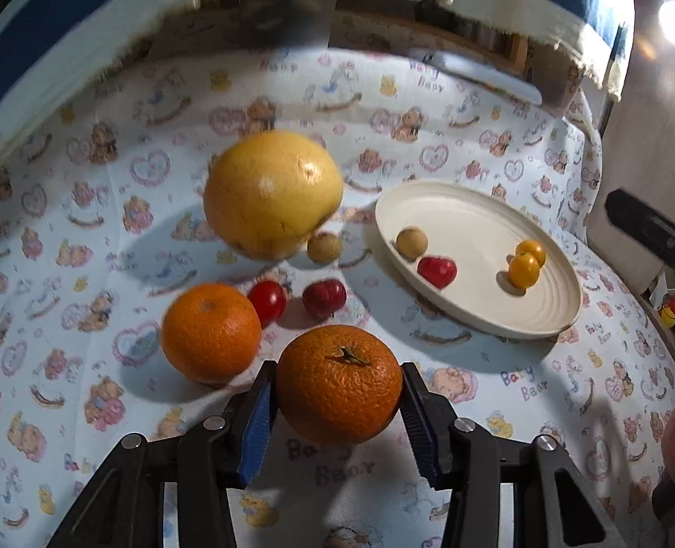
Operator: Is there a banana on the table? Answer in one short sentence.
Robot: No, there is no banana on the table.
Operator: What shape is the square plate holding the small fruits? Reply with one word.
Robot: Round
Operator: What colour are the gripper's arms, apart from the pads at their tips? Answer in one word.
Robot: Black
Operator: How far apart, point to point, are the brown ball seen at x=324, y=247 and the cherry tomato seen at x=267, y=301?
Robot: Roughly 2.4 inches.
